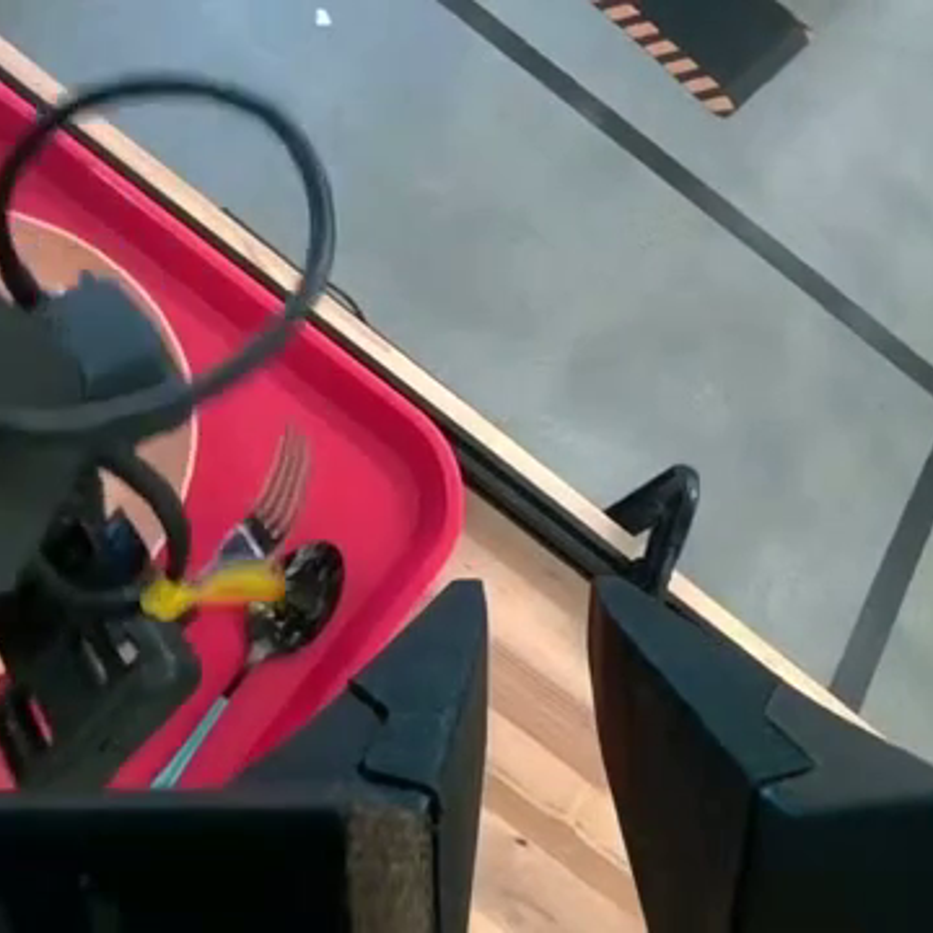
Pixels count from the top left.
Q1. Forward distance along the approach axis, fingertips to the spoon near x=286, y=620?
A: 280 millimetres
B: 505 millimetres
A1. A: 280 millimetres

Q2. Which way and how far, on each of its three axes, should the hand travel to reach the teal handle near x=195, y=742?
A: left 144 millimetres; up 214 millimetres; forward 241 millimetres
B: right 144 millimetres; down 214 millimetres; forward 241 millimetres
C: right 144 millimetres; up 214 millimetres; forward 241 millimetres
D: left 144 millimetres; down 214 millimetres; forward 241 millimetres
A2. D: left 144 millimetres; down 214 millimetres; forward 241 millimetres

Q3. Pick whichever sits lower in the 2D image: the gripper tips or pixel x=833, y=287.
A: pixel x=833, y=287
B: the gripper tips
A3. B: the gripper tips

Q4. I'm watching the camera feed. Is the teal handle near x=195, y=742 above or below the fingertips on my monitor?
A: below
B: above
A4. A: below

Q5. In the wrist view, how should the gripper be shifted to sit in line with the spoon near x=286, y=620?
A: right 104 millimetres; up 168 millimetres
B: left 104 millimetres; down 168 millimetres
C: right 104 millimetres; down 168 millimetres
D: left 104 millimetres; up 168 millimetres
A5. B: left 104 millimetres; down 168 millimetres

